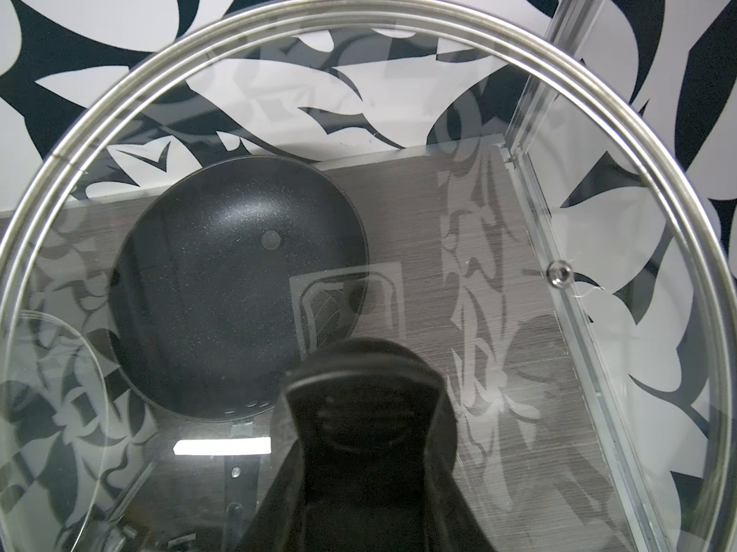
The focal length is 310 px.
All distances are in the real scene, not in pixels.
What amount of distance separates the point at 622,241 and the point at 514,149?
0.220 metres

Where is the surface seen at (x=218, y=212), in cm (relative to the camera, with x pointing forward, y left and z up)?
(42.8, 20.5, 8.1)

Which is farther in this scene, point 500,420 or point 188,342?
point 188,342

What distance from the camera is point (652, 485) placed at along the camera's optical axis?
32.0 cm

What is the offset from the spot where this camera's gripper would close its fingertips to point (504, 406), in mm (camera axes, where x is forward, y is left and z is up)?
(266, -154, -92)

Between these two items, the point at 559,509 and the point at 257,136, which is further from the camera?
the point at 257,136

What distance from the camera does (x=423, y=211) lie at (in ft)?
1.552

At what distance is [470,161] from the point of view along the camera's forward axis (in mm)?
500

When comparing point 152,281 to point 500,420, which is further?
point 152,281

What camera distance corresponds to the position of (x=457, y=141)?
1.710 ft

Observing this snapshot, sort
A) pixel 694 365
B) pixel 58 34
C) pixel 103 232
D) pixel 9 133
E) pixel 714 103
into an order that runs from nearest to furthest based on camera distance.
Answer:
pixel 714 103
pixel 694 365
pixel 58 34
pixel 9 133
pixel 103 232

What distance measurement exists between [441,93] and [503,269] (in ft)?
0.839

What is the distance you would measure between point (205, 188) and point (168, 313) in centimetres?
16.0

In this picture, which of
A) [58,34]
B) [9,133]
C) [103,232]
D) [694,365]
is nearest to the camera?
[694,365]

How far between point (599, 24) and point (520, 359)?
37.6cm

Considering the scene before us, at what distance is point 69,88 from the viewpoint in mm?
388

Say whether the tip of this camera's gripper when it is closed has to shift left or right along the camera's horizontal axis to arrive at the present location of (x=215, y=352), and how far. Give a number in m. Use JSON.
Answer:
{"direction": "left", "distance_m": 0.199}

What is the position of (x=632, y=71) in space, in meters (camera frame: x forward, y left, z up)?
(0.322, -0.279, 0.200)

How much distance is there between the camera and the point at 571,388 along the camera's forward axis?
36.1 centimetres

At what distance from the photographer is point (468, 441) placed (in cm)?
35.0

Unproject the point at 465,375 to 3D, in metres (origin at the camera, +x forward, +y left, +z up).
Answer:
(0.378, -0.120, -0.114)

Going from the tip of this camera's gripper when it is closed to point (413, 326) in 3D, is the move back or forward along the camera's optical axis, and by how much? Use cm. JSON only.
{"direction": "forward", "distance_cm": 31.3}

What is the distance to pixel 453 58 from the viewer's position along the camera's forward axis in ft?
1.351

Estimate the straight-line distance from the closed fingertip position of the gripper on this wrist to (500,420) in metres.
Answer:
0.318

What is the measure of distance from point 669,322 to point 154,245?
1.982 ft

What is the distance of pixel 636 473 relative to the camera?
0.325m

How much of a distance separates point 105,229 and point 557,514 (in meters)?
0.729
